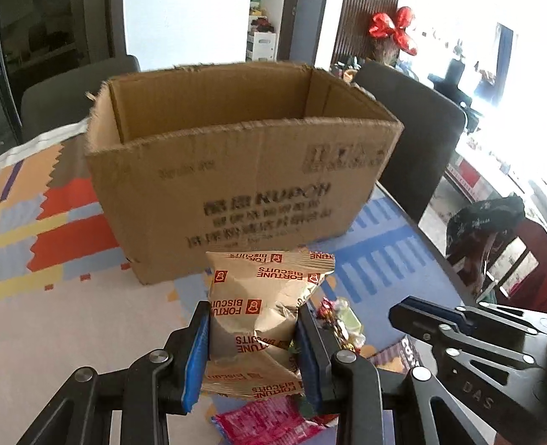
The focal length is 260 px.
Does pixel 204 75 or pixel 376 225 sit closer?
pixel 204 75

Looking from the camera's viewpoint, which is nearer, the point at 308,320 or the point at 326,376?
the point at 326,376

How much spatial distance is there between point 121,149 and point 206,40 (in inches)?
50.24

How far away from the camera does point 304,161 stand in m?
0.173

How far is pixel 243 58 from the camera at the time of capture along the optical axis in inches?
46.10

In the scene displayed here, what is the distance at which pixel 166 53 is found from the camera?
3.201 ft

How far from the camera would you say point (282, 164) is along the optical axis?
16.8 cm

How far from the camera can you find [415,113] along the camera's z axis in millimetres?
579

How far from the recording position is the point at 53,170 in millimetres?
313

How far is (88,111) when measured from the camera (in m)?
0.494

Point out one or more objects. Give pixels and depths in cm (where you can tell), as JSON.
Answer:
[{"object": "patterned tablecloth", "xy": [24, 294]}, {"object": "open cardboard box", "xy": [238, 176], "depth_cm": 16.1}, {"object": "pink snack packet", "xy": [267, 432], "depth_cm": 13.8}]

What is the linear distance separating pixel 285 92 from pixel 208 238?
0.195 metres

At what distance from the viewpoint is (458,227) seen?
19.41 inches

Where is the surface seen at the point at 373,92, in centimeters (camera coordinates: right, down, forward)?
(29.6, -38.3, 64.9)

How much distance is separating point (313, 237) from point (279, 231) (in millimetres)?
52

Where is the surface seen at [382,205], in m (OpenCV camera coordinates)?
(0.155, -0.026, 0.345)

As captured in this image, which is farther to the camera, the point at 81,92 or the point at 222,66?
the point at 81,92

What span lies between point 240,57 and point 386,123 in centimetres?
129.6
